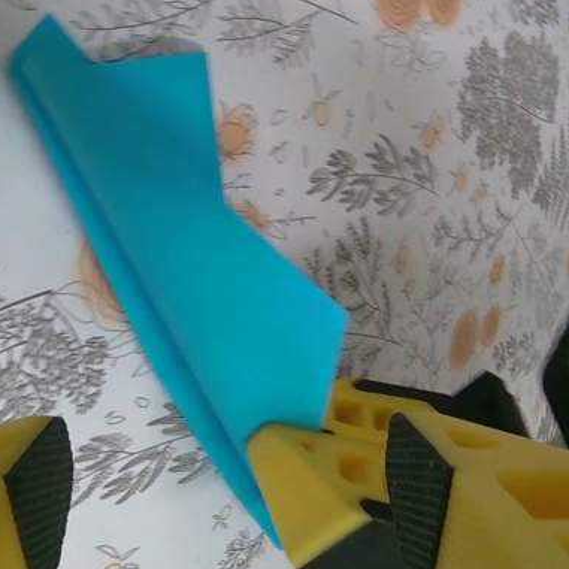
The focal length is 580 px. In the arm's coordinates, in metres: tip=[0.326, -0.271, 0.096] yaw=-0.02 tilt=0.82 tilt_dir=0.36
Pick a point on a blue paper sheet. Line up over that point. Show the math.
Blue paper sheet: at (239, 333)
Going straight down, the gripper lands at: (5, 323)
Gap right in the image ≈ 0.051 m
Gap up in the image ≈ -0.008 m
Image right, in the arm's axes = (cos(yaw), sin(yaw)) = (cos(-0.02), sin(-0.02)) = (1.000, -0.020)
Image up, in the arm's axes = (-sin(yaw), cos(yaw)) = (0.020, 1.000)
Move = gap right · image right + gap up · image up = 0.051 · (1.000, -0.020) + (-0.008) · (0.020, 1.000) = (0.051, -0.009) m
Target = tip + move = (0.326, -0.271) + (0.051, -0.009) = (0.377, -0.280) m
Length of the move = √(0.051² + (-0.009)²) = 0.052 m
Lined up to begin with (within 0.02 m)? 0.052 ≥ 0.02, so no
